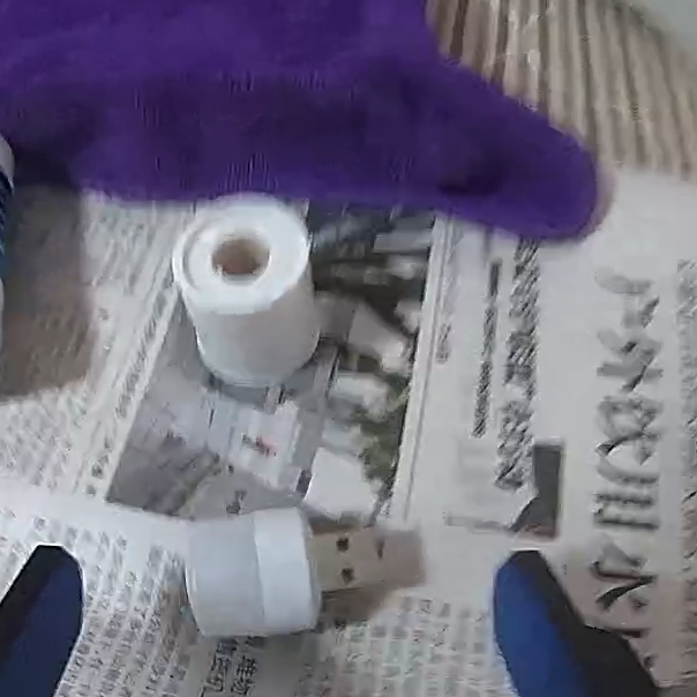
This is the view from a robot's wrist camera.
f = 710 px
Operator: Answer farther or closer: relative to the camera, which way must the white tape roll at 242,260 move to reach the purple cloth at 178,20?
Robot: farther
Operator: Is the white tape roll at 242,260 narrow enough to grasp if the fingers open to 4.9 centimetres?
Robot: yes
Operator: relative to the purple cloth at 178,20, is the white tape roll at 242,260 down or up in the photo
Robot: down
